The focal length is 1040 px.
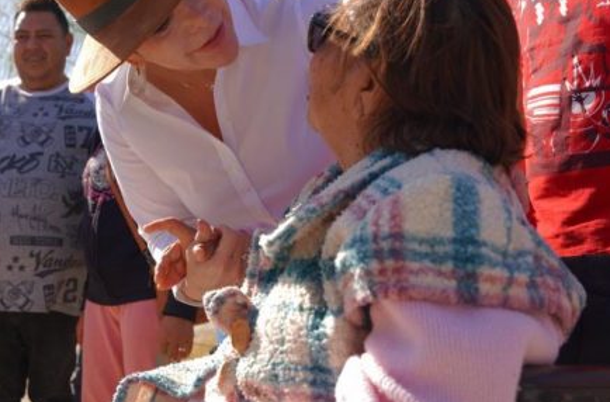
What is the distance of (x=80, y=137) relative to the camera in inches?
161

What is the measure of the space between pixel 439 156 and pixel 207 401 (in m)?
0.55

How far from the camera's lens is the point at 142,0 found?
84.9 inches

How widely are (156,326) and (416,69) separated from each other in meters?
2.40

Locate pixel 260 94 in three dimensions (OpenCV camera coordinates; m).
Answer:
(-0.10, -0.25, 2.42)

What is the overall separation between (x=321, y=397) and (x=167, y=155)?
3.89 feet

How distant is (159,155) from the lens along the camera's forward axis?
2.48m

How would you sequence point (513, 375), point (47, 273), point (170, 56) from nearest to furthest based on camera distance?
point (513, 375) < point (170, 56) < point (47, 273)

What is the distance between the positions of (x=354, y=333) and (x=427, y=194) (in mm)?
214

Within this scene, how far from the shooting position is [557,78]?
2.28 m

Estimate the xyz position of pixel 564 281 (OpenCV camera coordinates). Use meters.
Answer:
(0.34, 0.11, 1.40)

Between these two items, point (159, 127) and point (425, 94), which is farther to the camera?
point (159, 127)

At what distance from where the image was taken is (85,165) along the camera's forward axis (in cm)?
407

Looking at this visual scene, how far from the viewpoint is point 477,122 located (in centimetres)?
149

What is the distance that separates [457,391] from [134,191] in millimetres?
1470

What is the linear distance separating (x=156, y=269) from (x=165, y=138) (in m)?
0.35

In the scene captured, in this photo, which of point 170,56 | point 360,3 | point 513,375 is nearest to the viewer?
point 513,375

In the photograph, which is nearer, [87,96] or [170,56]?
[170,56]

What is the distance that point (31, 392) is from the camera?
13.2 ft

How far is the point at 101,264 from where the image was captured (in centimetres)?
372

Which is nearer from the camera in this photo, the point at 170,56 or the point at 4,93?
the point at 170,56

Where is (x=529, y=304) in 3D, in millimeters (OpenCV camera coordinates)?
(281, 130, 1325)

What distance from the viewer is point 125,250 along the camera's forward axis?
3.70 metres
